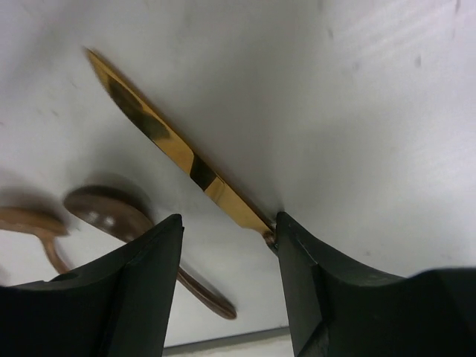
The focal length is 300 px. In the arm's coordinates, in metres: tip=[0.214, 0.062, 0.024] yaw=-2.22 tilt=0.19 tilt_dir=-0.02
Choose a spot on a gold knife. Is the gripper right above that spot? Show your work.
Gold knife: at (137, 108)
Going straight down, the gripper lands at: (229, 215)
Error right in the image ≈ -0.033 m
Error up in the image ≈ 0.060 m
Image right, in the arm's axes = (cos(yaw), sin(yaw)) = (cos(-2.22), sin(-2.22)) = (-0.605, -0.797)
Image up, in the arm's axes = (-sin(yaw), cos(yaw)) = (0.797, -0.605)
Move = error right · image right + error up · image up = -0.033 · (-0.605, -0.797) + 0.060 · (0.797, -0.605) = (0.068, -0.010) m
New position = tip + move = (0.214, 0.062) + (0.068, -0.010) = (0.282, 0.052) m
Length of the move = √(0.068² + (-0.010)²) = 0.069 m
Lined up (within 0.02 m)? 0.069 ≥ 0.02, so no
